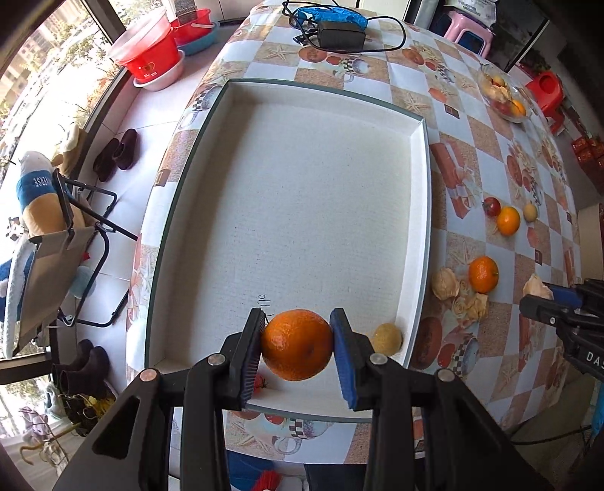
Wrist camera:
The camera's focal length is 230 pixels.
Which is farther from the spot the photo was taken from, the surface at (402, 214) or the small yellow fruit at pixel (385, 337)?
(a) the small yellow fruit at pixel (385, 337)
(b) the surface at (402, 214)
(b) the surface at (402, 214)
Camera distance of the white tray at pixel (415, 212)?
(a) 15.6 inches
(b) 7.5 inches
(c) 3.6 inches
(b) 7.5 inches
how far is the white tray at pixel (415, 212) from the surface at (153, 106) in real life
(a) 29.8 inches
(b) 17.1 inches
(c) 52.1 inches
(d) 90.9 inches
(c) 52.1 inches
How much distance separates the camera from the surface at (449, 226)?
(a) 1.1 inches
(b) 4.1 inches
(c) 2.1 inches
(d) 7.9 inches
(d) 7.9 inches
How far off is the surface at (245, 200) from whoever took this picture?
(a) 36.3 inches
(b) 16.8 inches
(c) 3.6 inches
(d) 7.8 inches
(d) 7.8 inches
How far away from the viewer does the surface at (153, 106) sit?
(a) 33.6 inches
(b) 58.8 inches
(a) 33.6 inches
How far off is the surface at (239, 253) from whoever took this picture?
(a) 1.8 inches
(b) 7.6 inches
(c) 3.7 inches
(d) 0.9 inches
(b) 7.6 inches
